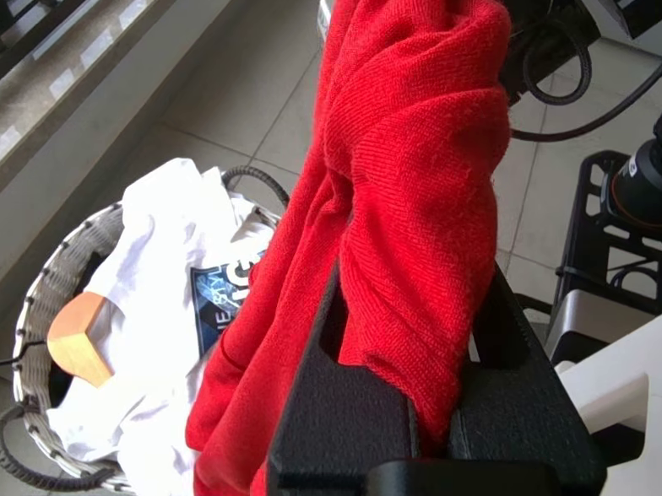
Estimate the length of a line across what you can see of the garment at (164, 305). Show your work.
Physical size ~ 37.3 cm
Opposite edges: (118, 462), (205, 171)
Apparent size = sqrt((205 - 118)**2 + (462 - 171)**2) = 304 px
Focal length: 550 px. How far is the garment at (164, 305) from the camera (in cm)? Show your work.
Depth = focal length * physical size / apparent size = 550 * 37.3 / 304 = 67.5 cm
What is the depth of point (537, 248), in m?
1.191
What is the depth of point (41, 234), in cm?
100.4
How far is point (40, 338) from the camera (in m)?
0.654
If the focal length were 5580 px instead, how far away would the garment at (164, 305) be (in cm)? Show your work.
Depth = focal length * physical size / apparent size = 5580 * 37.3 / 304 = 684.7 cm
